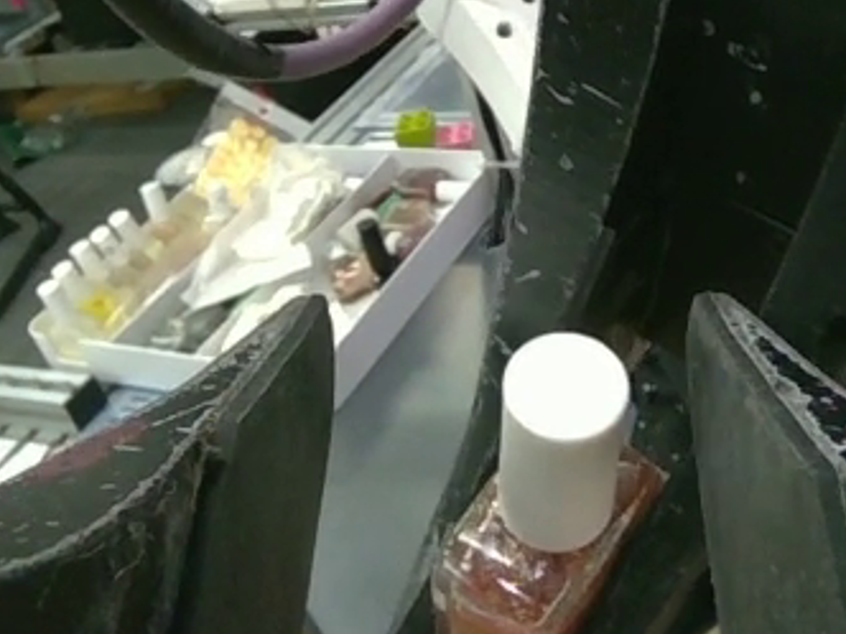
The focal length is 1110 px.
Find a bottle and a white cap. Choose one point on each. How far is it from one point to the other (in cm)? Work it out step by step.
Bottle: pixel (538, 533), depth ≈ 14.8 cm
White cap: pixel (569, 388), depth ≈ 13.3 cm
Difference in the image plane ≈ 2.3 cm
Depth difference = 14.8 − 13.3 = 1.5 cm
Straight-line distance = √(difference in the image plane² + depth difference²) = √(2.3² + 1.5²) = 2.7 cm
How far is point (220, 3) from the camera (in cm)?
139.8
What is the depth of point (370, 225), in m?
0.749
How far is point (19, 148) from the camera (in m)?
3.396
